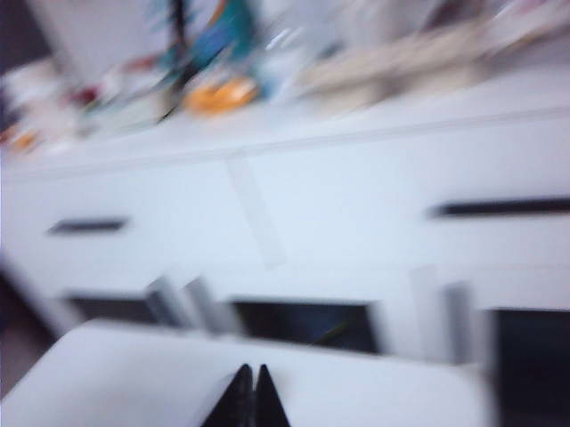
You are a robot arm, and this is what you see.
**Quick one: depth of the clutter at (x=215, y=80), in inches? Just the number.**
22.4

**Where along the depth axis is the spot at (x=521, y=61), counting from the camera, in inches? Just the number.**
16.8

**What's farther from the viewpoint: the spot at (x=191, y=295) or the spot at (x=240, y=88)?**
spot at (x=191, y=295)

